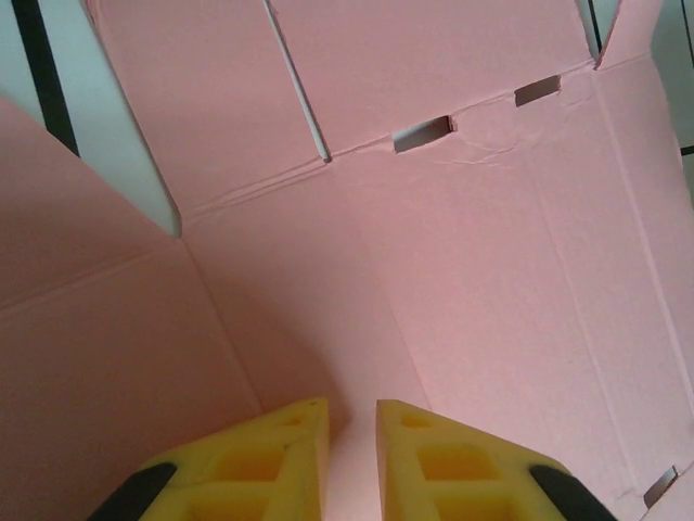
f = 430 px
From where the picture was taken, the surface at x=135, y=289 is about 8 cm away.
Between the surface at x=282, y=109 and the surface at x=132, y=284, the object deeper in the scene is the surface at x=282, y=109.
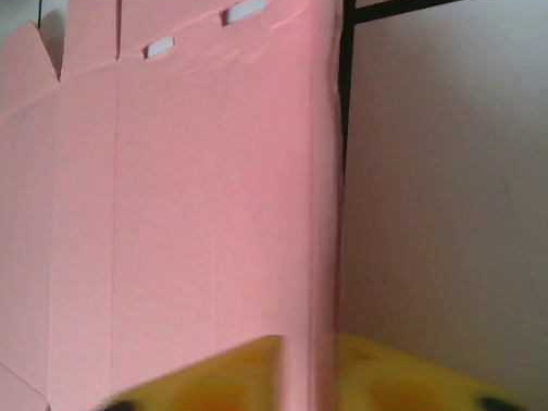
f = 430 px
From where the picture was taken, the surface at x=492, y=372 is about 8 cm away.
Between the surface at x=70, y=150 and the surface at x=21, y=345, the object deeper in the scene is the surface at x=21, y=345.
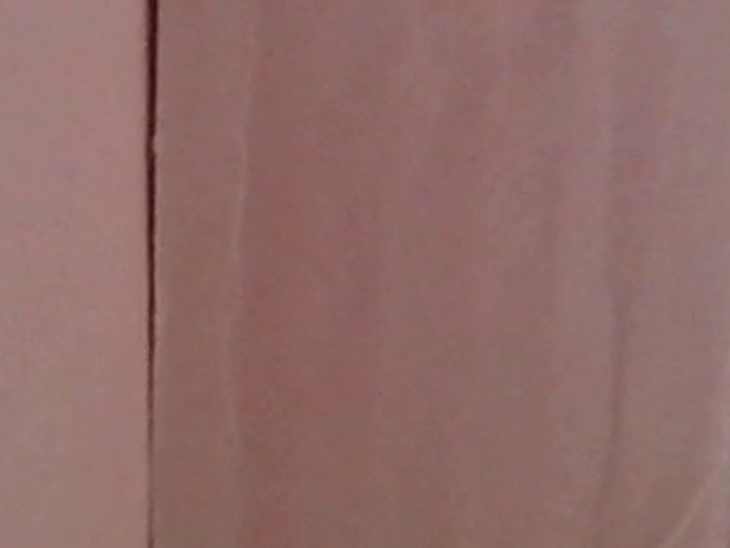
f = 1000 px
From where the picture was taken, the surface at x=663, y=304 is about 6 cm away.
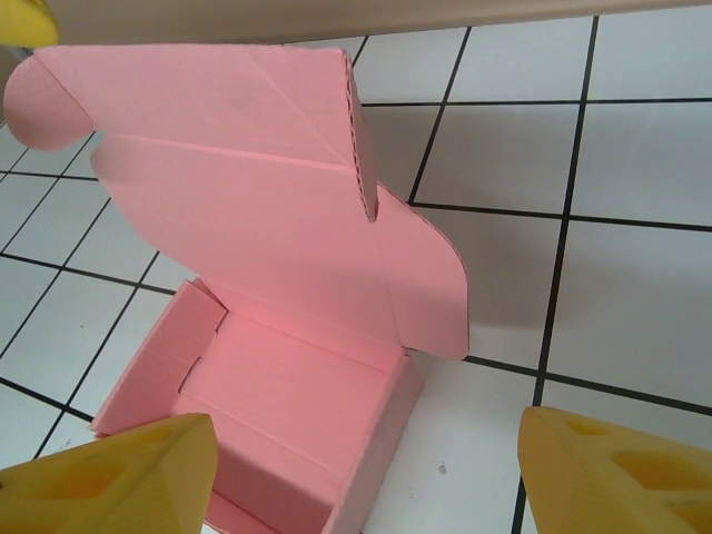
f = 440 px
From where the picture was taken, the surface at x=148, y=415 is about 27 cm away.
